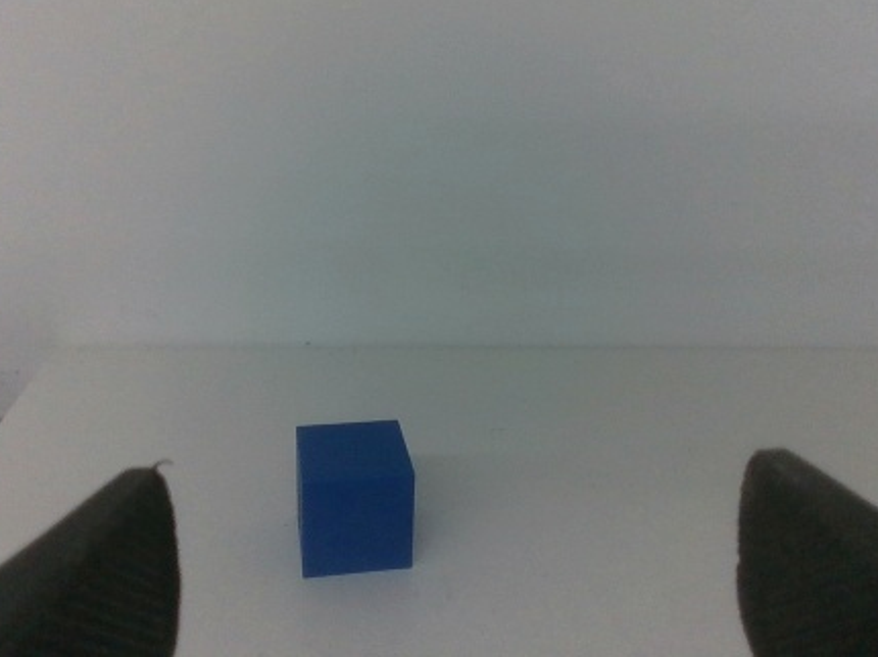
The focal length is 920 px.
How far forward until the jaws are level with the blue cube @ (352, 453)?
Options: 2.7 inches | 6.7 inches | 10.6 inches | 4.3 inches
10.6 inches
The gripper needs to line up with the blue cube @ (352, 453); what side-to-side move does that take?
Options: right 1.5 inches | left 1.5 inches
left 1.5 inches
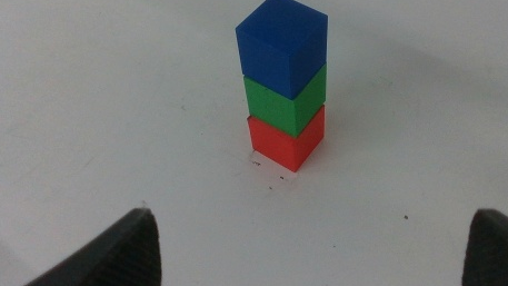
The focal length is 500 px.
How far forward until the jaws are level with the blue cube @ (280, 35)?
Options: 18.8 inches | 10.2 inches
10.2 inches
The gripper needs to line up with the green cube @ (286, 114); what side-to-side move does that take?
Left 0.3 inches.
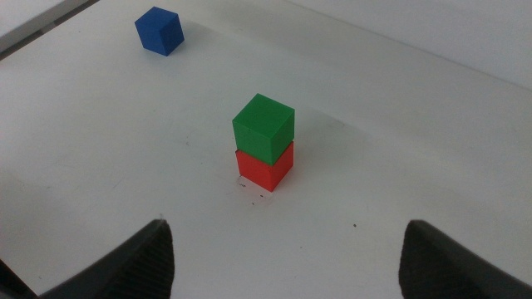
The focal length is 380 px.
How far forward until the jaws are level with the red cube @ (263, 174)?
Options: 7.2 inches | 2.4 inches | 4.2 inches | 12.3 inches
12.3 inches
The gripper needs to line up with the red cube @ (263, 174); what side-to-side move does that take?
Left 0.5 inches.
